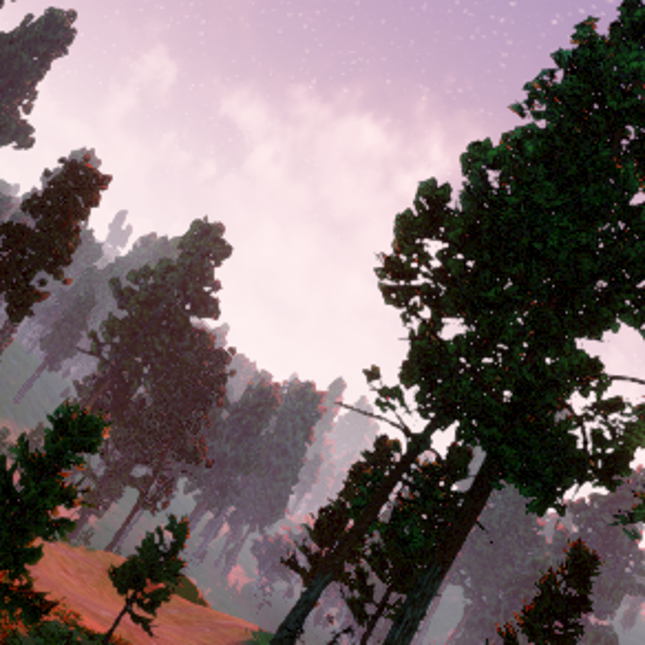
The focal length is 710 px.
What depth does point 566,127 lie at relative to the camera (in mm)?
32522

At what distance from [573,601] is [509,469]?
770 inches

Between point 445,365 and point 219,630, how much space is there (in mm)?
29161

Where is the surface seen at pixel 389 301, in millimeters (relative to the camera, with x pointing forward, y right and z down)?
(34349, 3015, -1216)

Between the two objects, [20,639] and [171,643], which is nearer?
[20,639]

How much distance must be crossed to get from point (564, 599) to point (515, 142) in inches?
1019

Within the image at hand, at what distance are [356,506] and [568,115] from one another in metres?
20.2

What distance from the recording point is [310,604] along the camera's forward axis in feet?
102

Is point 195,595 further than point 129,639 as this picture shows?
Yes

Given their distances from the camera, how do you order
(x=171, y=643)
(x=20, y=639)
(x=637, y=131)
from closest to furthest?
1. (x=20, y=639)
2. (x=637, y=131)
3. (x=171, y=643)

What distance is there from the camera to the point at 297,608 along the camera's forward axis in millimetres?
30982

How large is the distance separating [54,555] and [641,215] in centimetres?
4196

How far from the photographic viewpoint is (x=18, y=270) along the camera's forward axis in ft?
171

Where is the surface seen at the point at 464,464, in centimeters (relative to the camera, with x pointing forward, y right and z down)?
(4826, 877, 873)

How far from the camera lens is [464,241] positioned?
33.3 metres

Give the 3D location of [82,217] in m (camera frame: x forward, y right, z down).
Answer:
(54.24, -19.35, -8.59)

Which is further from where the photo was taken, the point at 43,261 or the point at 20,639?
the point at 43,261

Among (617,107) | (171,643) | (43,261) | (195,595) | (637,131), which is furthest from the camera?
(195,595)

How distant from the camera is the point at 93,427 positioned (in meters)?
21.7

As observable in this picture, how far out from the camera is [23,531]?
22662 mm

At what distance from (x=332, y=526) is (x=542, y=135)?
35271 millimetres

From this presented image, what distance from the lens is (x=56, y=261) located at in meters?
52.1

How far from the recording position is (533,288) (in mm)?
31174
